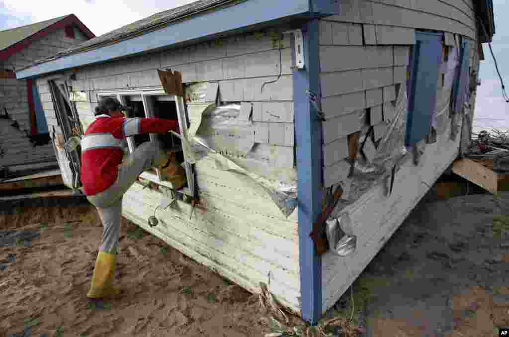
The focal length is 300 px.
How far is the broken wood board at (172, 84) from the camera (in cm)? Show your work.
Endpoints: (170, 69), (170, 95)
Real span: about 29.4 cm
Apparent span = 95 - 69 = 26 px
Distance from the camera = focal length * real span / apparent span = 300 * 29.4 / 26 = 339.2 cm
